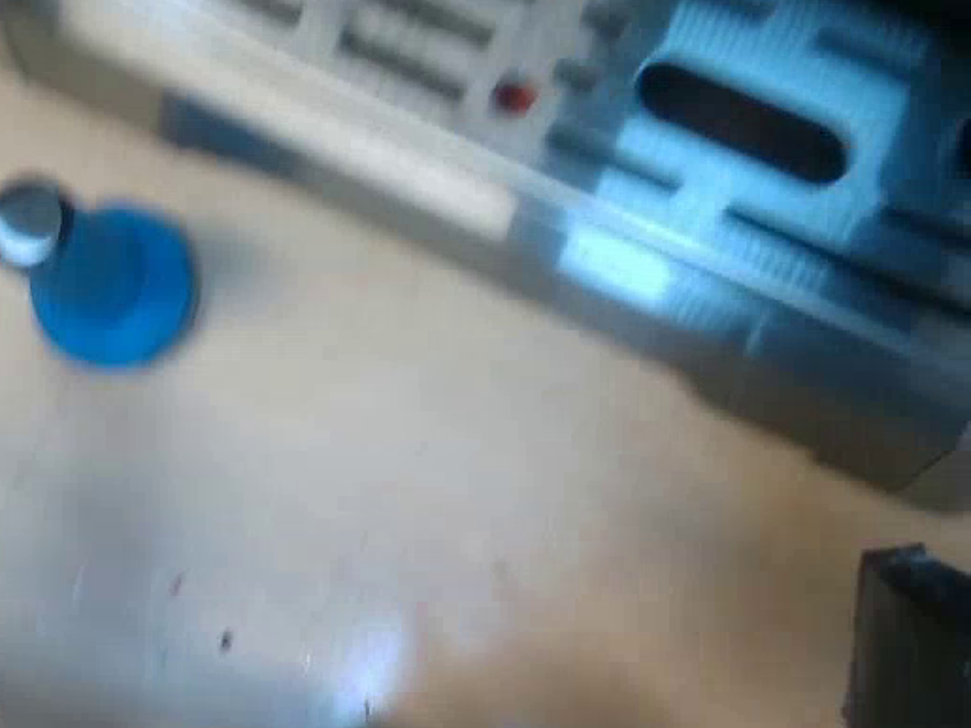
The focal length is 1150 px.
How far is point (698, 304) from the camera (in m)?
0.285
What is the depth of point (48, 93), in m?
0.370
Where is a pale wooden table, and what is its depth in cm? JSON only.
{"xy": [387, 485], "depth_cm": 34.7}
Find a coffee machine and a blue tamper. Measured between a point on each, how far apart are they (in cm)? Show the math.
Coffee machine: pixel (519, 146), depth ≈ 29.5 cm
Blue tamper: pixel (108, 281), depth ≈ 32.7 cm
Gap across the image ≈ 11.7 cm
Depth gap = 32.7 − 29.5 = 3.2 cm
Total distance = √(gap across the image² + depth gap²) = √(11.7² + 3.2²) = 12.1 cm
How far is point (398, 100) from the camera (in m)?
0.302
